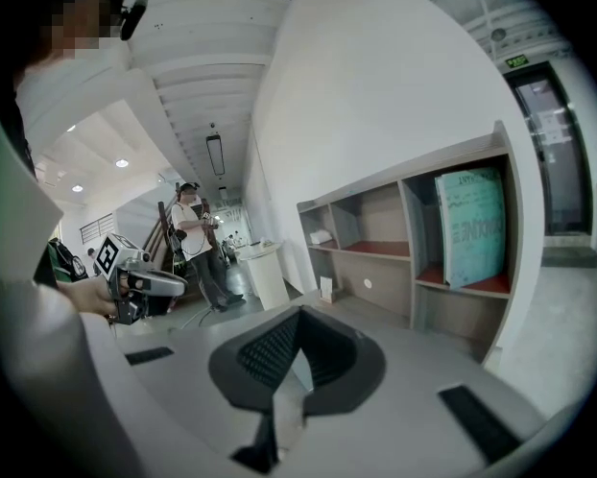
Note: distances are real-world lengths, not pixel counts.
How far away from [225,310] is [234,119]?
273.2 cm

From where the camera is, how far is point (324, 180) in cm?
75.8

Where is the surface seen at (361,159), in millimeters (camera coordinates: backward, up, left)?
(-509, 319, -252)

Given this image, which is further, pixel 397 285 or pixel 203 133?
pixel 203 133

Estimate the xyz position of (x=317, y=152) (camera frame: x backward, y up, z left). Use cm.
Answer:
(-73.5, 48.9, -10.3)

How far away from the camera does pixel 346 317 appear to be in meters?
0.64

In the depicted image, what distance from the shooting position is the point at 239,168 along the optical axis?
124.91 inches

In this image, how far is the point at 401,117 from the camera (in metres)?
0.31

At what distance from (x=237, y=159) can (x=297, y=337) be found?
344.7 centimetres

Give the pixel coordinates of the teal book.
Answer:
(471, 227)

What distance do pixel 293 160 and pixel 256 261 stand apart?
0.90 m

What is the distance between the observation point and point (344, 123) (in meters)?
0.51

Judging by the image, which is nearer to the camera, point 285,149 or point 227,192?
point 285,149

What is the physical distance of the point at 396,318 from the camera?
51.6 centimetres

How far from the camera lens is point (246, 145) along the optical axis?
233.2 cm

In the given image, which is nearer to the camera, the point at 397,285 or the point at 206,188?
the point at 397,285

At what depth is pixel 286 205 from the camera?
1362 mm

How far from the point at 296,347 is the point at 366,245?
54.8cm
